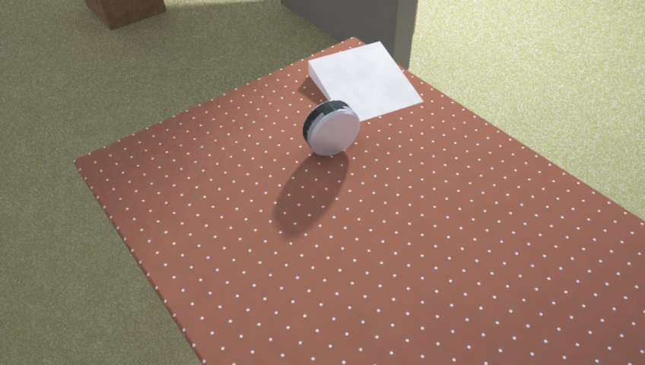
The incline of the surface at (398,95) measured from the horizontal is 11°.
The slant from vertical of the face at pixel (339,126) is 0°.
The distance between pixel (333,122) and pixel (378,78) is 8 inches.
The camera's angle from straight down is 44°.
